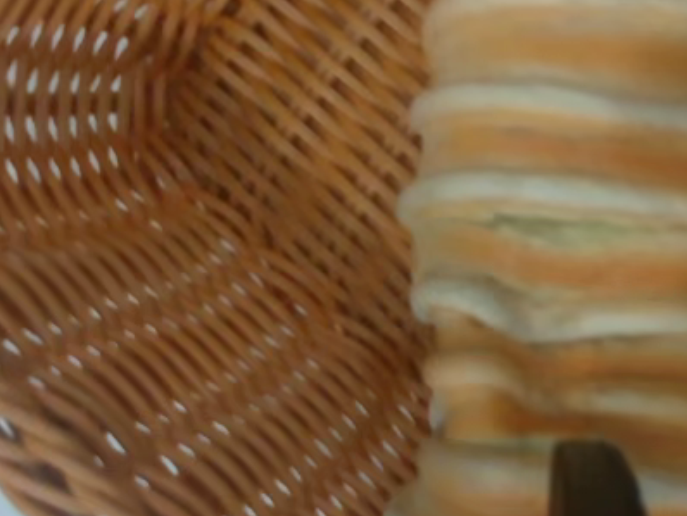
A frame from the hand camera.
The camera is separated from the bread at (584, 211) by 179 mm.
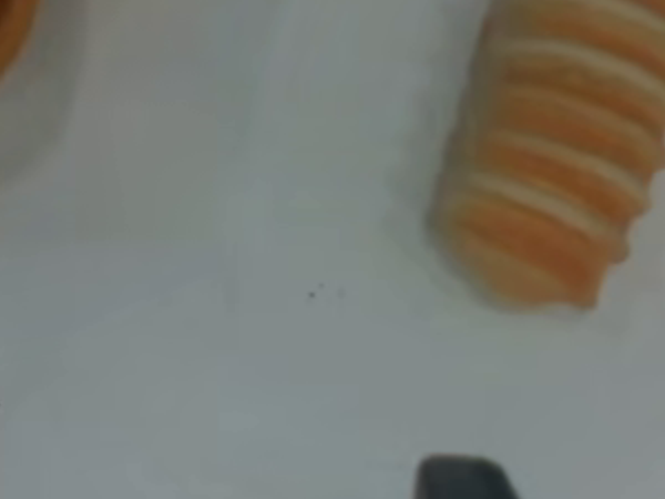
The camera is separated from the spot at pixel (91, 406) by 410 mm.
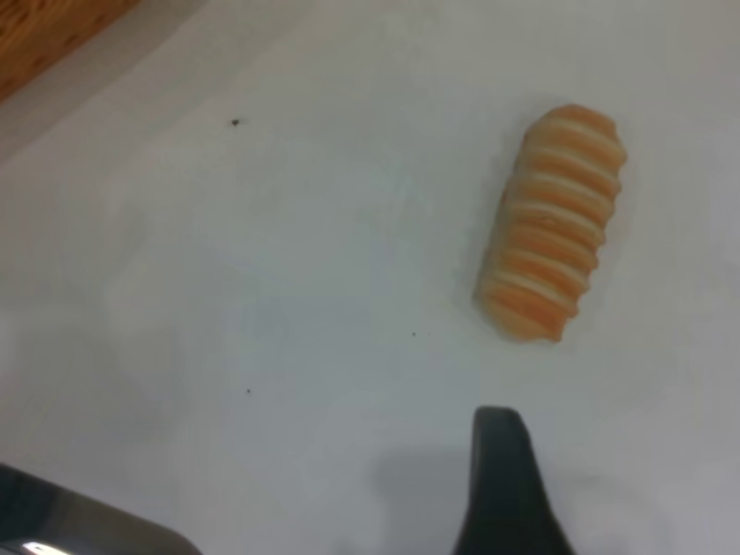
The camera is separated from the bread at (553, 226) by 396 mm.
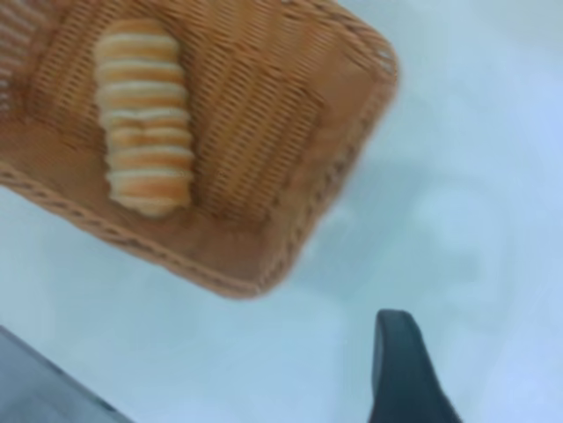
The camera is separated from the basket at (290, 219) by 371 mm.
